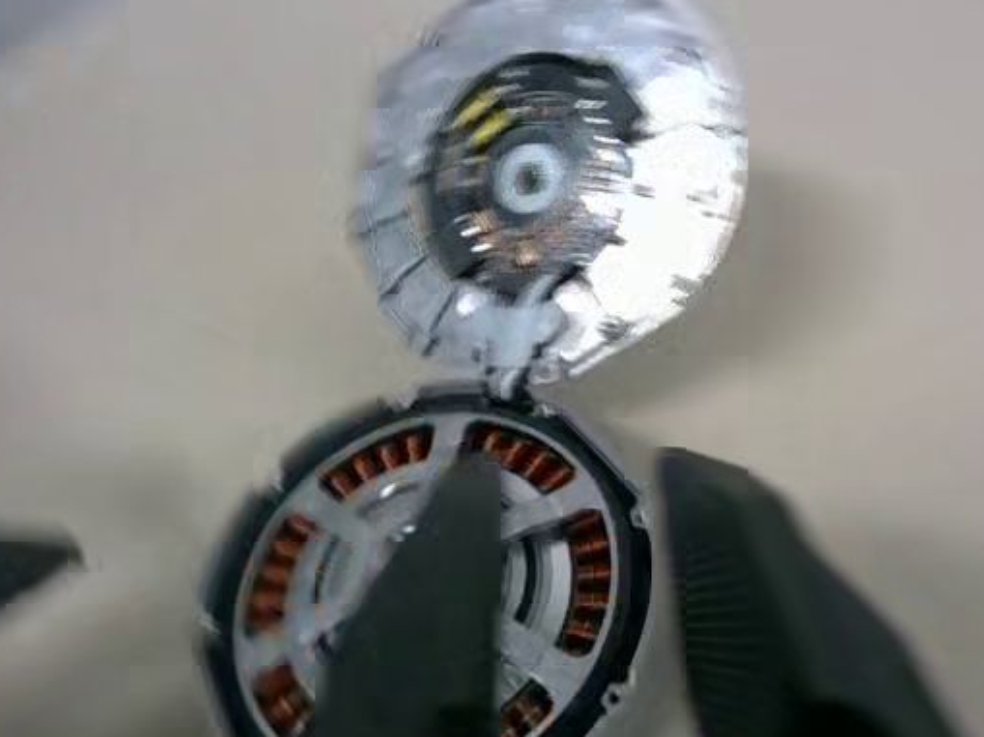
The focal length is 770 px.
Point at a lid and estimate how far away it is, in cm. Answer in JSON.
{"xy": [549, 198], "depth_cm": 16.4}
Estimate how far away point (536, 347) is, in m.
0.160
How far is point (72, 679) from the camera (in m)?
0.174
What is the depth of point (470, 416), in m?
0.165
